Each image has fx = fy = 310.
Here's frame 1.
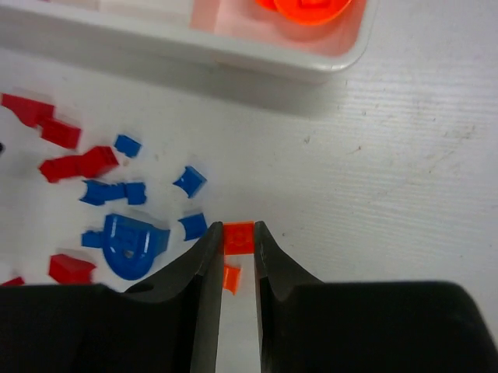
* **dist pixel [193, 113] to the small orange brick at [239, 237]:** 10.2 centimetres
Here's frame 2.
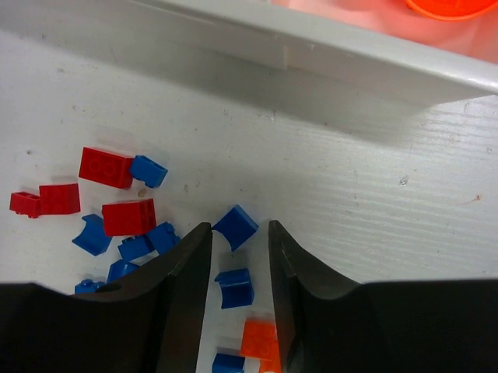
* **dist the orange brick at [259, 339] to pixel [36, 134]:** 16.2 centimetres
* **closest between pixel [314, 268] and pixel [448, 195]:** Pixel [314, 268]
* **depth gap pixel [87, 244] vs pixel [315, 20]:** 8.1 centimetres
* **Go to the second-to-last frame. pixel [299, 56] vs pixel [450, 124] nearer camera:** Pixel [299, 56]
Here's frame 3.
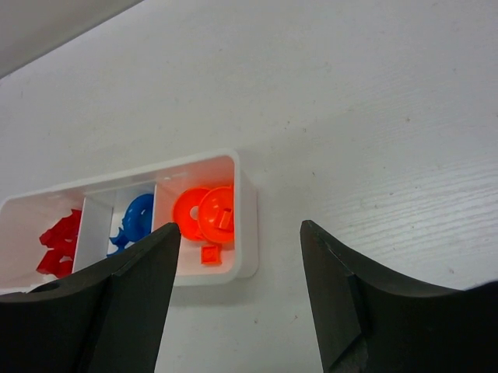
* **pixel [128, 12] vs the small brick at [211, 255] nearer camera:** The small brick at [211, 255]
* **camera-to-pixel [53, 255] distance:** 31.9 centimetres
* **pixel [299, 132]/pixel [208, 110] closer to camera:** Pixel [299, 132]
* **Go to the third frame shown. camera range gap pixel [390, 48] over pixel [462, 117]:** 4.2 centimetres
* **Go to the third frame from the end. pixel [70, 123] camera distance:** 22.7 centimetres
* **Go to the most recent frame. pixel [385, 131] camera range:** 25.3 centimetres
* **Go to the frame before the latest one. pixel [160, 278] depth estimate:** 8.1 centimetres
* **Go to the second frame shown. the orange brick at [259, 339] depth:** 15.4 centimetres
